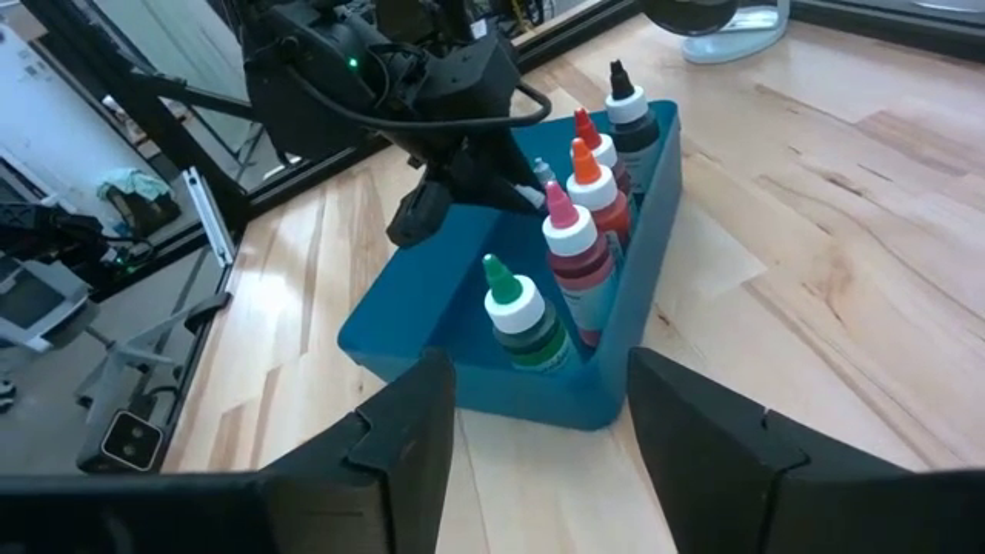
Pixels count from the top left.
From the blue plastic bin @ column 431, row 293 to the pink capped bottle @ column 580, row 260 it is 17 cm.
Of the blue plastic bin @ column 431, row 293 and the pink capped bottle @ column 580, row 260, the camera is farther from the blue plastic bin.
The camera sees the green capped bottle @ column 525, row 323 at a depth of 25 cm.
